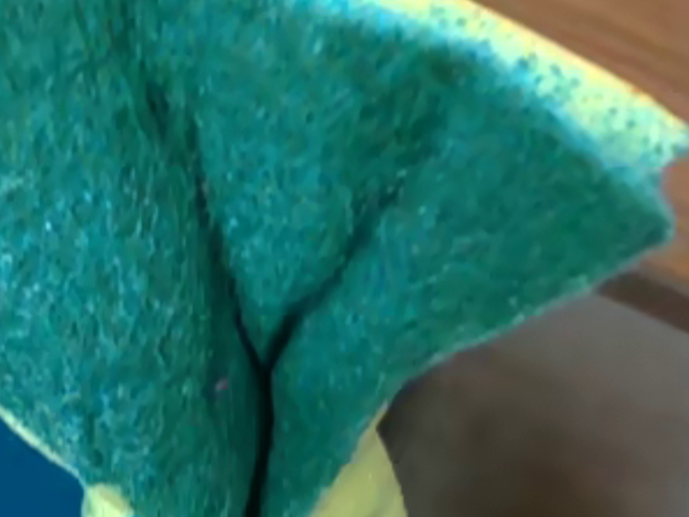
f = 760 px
Operator: Does this frame include the soft green sponge? Answer yes or no.
Robot: Yes.
Operator: Compare the depth of the point at column 632, row 490 and the point at column 126, row 374; which is closer to the camera?
Robot: The point at column 126, row 374.
Operator: How far does the point at column 641, row 341 sit from the point at column 251, row 244, in centimeters?
Robot: Roughly 24.9 centimeters.
